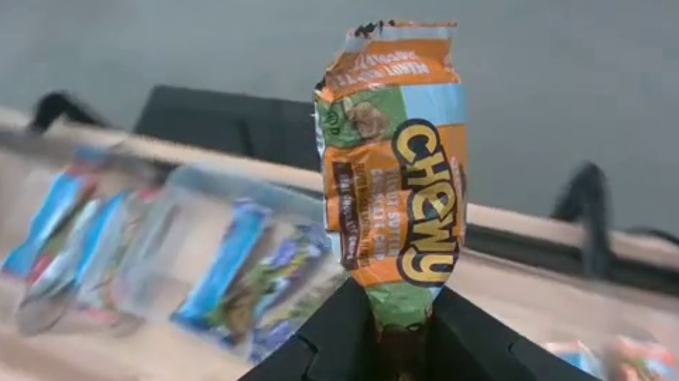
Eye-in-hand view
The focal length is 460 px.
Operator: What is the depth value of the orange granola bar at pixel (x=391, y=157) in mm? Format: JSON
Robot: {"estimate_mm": 89}
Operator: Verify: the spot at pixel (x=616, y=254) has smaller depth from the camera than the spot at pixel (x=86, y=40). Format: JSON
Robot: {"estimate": true}
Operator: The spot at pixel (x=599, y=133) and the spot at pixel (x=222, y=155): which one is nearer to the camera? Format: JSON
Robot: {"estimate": "spot at pixel (x=222, y=155)"}
